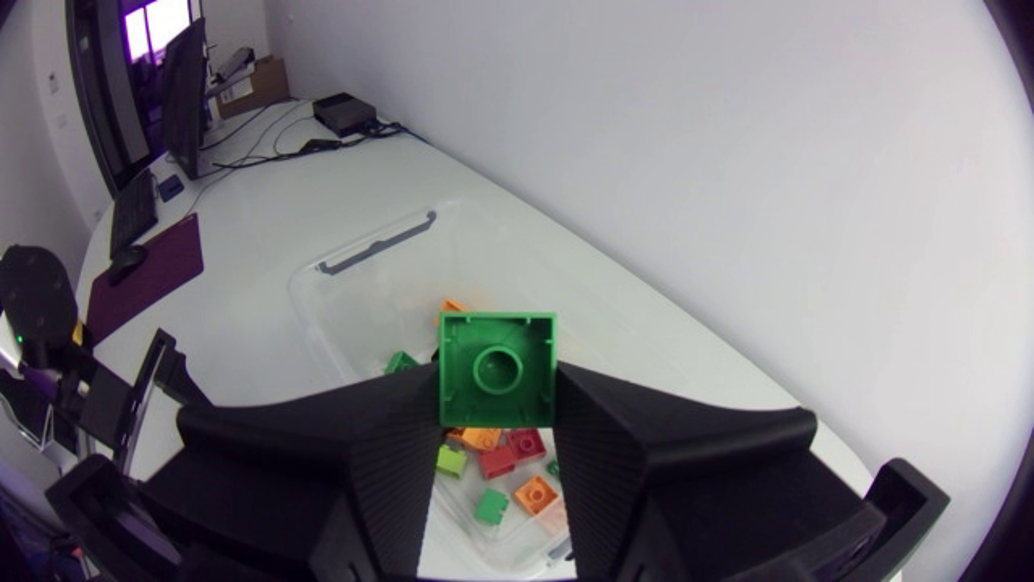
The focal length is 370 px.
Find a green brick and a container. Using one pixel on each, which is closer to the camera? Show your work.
Green brick: pixel (496, 371), depth ≈ 10.1 cm
Container: pixel (323, 299), depth ≈ 29.8 cm
Compare the depths: 10.1 < 29.8
Closer to the camera: green brick
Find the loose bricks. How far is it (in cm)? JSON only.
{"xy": [504, 461], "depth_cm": 31.0}
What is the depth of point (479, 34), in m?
0.559
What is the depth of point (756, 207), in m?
0.364
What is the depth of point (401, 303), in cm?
36.9
